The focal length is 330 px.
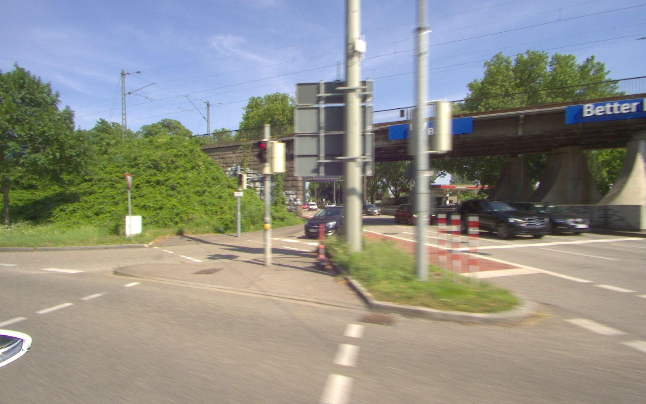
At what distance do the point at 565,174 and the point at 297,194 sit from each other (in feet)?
59.0

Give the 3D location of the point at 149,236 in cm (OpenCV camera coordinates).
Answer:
(-779, 121, 1477)

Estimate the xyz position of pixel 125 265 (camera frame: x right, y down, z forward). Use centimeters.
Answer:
(-485, 134, 810)

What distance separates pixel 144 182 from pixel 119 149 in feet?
26.1

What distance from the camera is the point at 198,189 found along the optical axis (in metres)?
22.2

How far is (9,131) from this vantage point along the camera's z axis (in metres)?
16.3

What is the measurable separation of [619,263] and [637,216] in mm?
8304

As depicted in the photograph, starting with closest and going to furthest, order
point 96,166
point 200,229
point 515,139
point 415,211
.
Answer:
point 415,211 → point 200,229 → point 515,139 → point 96,166

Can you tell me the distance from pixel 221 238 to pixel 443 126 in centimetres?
1278

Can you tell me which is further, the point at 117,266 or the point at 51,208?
the point at 51,208

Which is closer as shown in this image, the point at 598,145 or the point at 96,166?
the point at 598,145

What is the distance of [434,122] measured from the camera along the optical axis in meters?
5.78

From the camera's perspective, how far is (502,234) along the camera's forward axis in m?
13.8

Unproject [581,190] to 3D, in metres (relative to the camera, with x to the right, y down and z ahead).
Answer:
(16.54, -1.07, 21.20)

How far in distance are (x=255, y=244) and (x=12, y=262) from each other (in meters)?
7.42

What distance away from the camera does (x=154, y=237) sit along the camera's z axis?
49.5 feet

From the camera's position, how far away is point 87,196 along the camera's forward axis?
21041 mm

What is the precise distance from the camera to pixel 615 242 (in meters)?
12.4

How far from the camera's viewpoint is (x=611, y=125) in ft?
58.1

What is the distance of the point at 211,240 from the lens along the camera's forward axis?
15330 mm

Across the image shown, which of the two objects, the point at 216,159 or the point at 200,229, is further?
the point at 216,159

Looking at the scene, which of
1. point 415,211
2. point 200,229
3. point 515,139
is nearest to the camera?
point 415,211

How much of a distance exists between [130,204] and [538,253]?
19702mm
